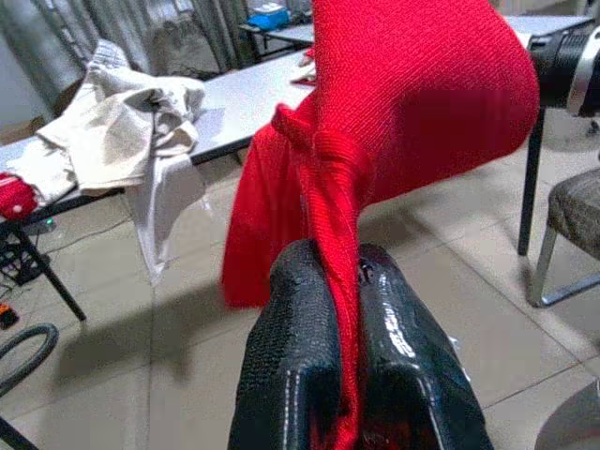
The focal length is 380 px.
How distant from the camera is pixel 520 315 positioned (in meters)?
1.071

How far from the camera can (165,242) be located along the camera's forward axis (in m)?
0.772

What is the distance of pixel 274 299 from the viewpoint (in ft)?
0.225

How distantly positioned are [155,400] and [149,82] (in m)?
0.855

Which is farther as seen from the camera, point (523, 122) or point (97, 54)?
point (97, 54)

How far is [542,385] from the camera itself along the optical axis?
36.15 inches

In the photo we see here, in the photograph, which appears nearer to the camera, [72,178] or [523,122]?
[523,122]

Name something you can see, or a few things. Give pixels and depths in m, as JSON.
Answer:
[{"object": "grey chair seat", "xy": [577, 211], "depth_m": 0.836}]

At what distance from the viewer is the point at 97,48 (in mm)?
728

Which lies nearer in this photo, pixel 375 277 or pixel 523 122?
pixel 375 277

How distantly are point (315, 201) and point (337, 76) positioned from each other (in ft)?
0.113

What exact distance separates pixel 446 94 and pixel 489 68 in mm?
20

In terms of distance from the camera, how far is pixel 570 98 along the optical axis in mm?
314

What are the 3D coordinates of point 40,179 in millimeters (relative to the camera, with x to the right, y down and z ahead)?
(-458, -86, 672)

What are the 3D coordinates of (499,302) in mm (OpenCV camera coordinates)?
(580, 217, 1118)

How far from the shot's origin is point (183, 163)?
0.722m

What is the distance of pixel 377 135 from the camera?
3.39 inches
